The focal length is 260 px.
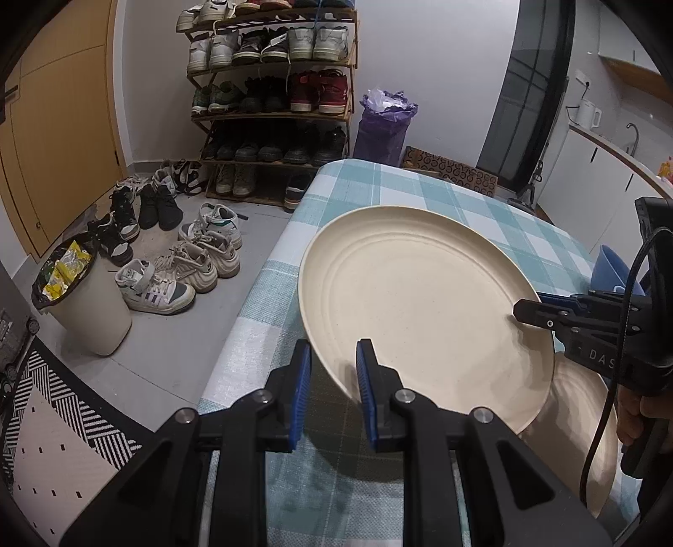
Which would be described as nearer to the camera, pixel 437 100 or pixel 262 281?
pixel 262 281

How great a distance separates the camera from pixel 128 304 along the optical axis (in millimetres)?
626

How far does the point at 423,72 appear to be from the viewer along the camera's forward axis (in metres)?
0.778

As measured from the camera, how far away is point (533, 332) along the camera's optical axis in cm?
15.7

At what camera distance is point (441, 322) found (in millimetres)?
166

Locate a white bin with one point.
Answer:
(80,306)

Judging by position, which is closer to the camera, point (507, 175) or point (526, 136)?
point (526, 136)

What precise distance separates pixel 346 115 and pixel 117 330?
3.412ft

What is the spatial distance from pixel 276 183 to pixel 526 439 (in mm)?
1289

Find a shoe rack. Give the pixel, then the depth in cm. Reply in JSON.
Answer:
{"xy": [274, 97], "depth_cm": 77.1}

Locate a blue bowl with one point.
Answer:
(614, 269)

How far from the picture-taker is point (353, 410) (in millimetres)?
164

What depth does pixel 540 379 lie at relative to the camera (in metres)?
0.125

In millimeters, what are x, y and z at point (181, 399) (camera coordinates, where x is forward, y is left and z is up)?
(518, 389, -306)

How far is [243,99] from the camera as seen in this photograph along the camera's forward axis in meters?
0.760

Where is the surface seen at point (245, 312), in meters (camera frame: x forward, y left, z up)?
(0.208, 0.075, -0.028)

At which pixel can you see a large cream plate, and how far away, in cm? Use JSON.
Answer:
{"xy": [425, 311], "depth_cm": 17.0}

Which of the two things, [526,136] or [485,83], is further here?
[526,136]

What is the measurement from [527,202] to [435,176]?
137.0cm

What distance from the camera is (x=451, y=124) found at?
92.7cm

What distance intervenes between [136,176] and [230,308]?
1.274 m
